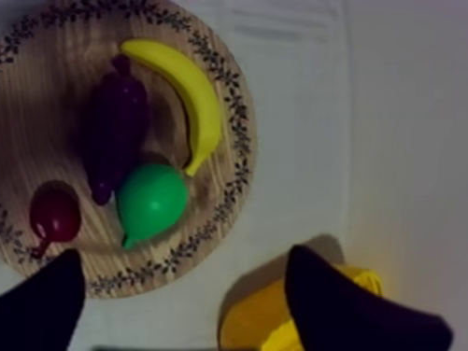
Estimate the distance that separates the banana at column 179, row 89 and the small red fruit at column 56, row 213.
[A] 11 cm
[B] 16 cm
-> [B]
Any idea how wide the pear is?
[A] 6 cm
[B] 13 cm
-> [A]
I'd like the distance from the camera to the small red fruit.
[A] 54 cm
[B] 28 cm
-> [B]
